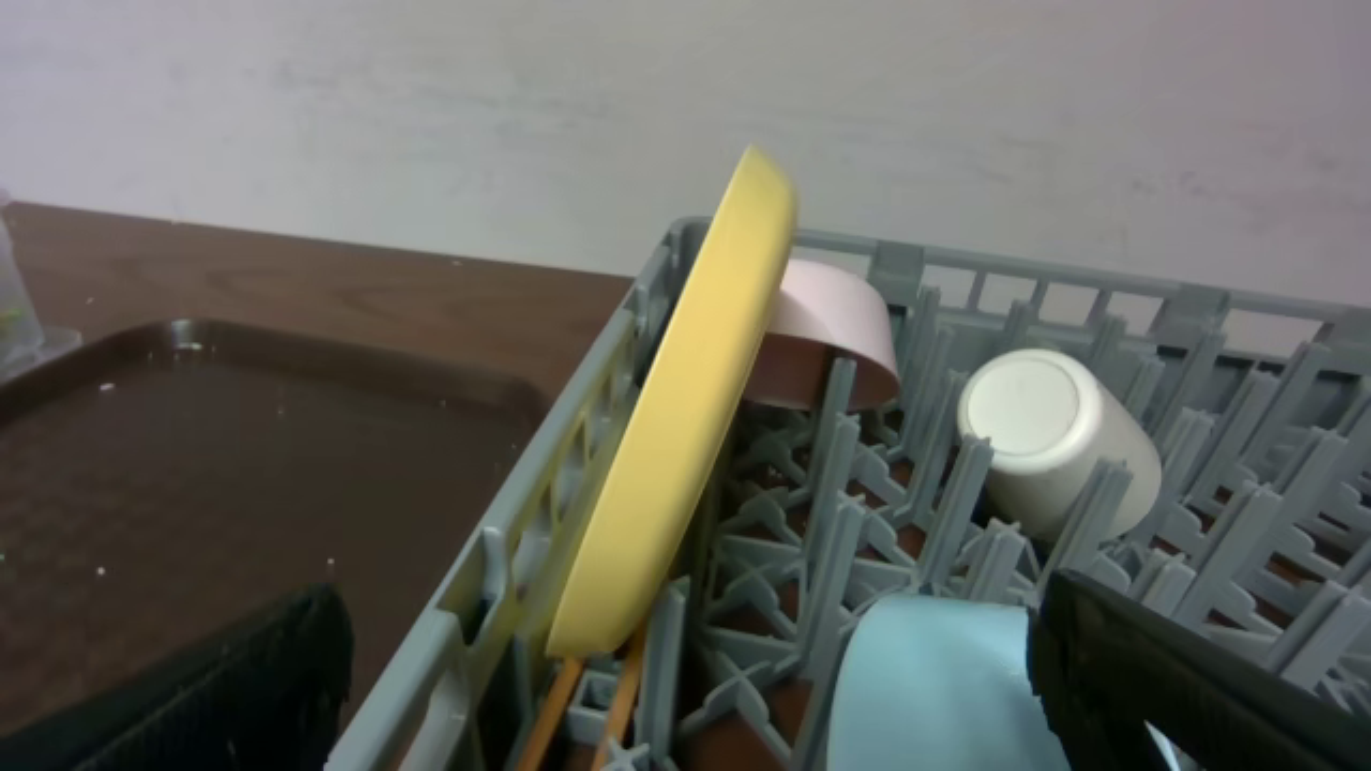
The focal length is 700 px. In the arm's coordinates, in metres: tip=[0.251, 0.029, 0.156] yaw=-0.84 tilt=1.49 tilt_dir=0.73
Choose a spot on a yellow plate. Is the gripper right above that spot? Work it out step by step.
Yellow plate: at (701, 365)
Going straight down, the gripper lands: below the image
Error right in the image: about 0.005 m
Error up in the image: about 0.080 m
Image right, in the arm's axes = (cos(yaw), sin(yaw)) = (cos(-0.84), sin(-0.84)) = (0.667, -0.745)
Image up, in the arm's axes = (-sin(yaw), cos(yaw)) = (0.745, 0.667)
Move = error right * image right + error up * image up = 0.005 * (0.667, -0.745) + 0.080 * (0.745, 0.667) = (0.063, 0.050) m
New position = tip + move = (0.251, 0.029) + (0.063, 0.050) = (0.314, 0.079) m
Length of the move = sqrt(0.063^2 + 0.050^2) = 0.080 m
Lined up (within 0.02 m)? 0.080 >= 0.02, so no
